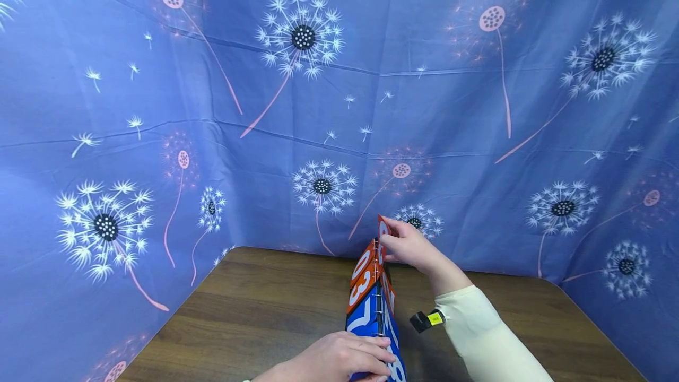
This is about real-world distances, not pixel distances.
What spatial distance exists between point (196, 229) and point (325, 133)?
0.412 m

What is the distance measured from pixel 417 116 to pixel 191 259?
0.668m

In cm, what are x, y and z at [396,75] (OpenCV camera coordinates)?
(13.5, -27.5, 52.4)

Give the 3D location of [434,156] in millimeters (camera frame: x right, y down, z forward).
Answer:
(244, -94, 591)

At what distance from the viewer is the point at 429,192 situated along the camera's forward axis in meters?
0.638

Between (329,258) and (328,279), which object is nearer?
(328,279)

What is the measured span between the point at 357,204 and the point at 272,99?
362 millimetres

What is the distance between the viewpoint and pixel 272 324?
0.572 metres

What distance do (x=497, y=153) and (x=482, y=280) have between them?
423mm

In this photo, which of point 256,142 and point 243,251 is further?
point 243,251

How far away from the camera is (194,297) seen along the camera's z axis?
0.639 m

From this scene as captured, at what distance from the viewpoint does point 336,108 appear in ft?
1.894

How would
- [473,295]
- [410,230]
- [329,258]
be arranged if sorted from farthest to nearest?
[329,258]
[410,230]
[473,295]

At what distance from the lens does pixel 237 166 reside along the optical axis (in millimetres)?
679

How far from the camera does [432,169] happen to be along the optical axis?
0.605m

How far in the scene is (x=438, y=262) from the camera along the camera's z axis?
1.301ft

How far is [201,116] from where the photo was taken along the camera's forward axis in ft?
2.002

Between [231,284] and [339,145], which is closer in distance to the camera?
[339,145]

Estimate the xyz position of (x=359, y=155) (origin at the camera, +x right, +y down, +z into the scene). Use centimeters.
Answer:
(6.7, -9.9, 61.7)

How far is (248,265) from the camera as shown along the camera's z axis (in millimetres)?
762

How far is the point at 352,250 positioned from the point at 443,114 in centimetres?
49.3

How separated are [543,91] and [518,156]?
0.516ft

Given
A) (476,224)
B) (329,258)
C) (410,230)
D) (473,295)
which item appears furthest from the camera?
(329,258)
